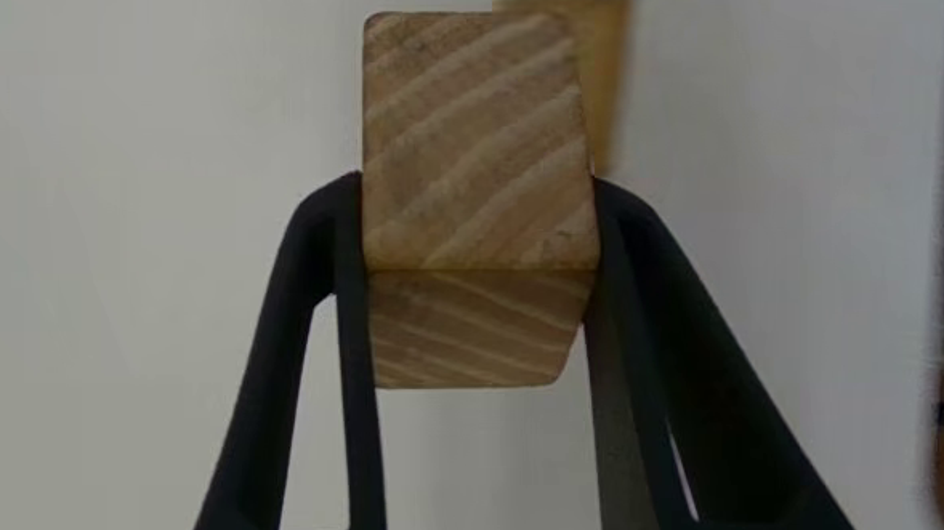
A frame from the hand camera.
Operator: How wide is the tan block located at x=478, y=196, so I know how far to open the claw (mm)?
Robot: 26 millimeters
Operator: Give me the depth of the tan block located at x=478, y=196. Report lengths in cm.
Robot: 11.5 centimeters
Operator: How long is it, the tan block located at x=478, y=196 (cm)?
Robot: 4.8 centimeters
